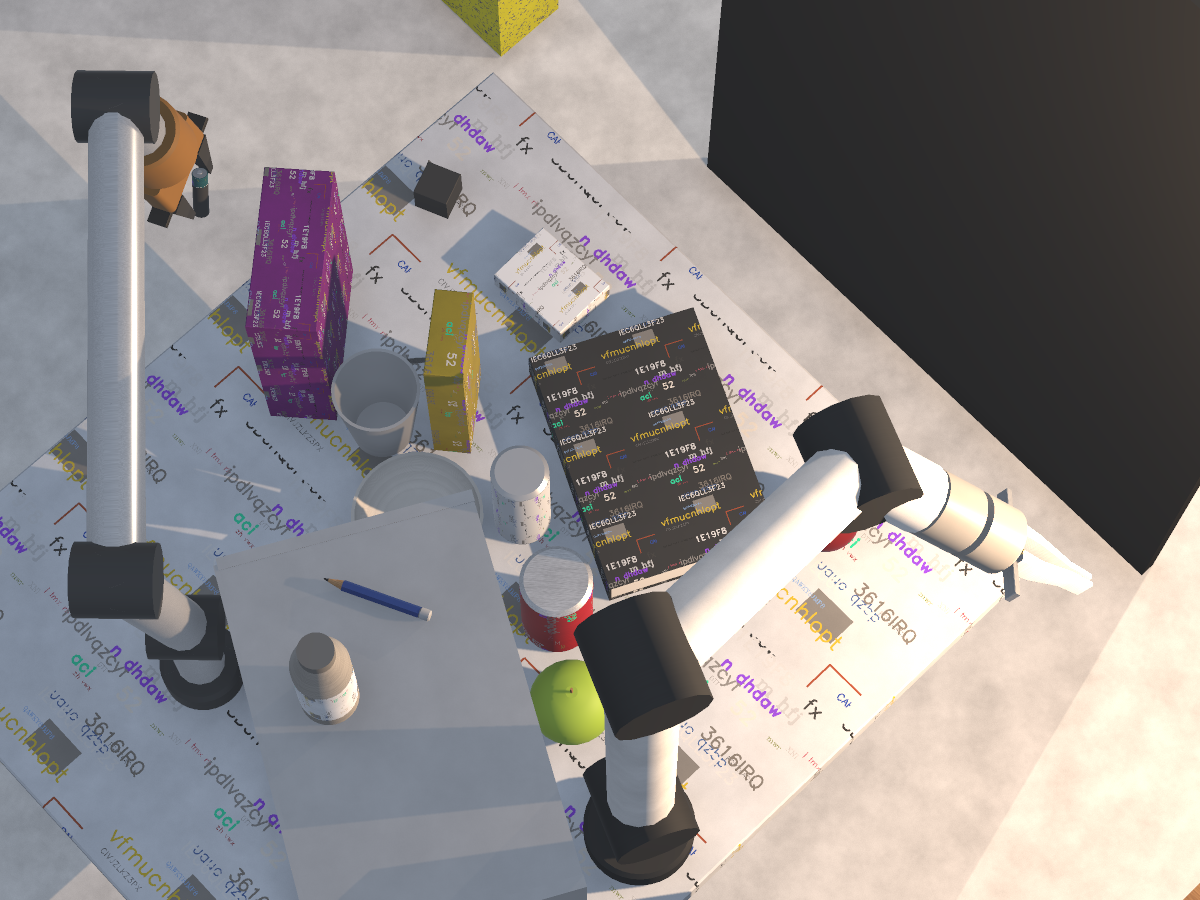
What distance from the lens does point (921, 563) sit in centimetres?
277.7

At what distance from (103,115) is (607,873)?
2.669ft

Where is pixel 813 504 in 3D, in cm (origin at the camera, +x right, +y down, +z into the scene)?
(16.2, 4.1, 225.9)

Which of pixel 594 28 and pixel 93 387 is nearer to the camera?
pixel 93 387

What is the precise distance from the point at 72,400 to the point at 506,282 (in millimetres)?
962

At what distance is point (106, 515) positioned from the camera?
7.299 ft

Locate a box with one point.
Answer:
(299, 292)

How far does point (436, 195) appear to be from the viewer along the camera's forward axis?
112.72 inches

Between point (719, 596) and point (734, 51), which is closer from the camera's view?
point (719, 596)

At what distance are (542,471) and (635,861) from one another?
356 mm

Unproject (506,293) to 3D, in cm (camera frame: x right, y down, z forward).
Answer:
(-9.0, -15.0, 286.1)

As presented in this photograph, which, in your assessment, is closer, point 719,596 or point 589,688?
point 719,596

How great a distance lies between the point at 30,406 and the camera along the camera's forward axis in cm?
362.1

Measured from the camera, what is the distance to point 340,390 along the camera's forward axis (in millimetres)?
2746

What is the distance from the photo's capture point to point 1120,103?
276.0 centimetres

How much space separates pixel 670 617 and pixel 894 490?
244 mm

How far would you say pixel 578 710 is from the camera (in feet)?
8.717

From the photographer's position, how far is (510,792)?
2412 mm
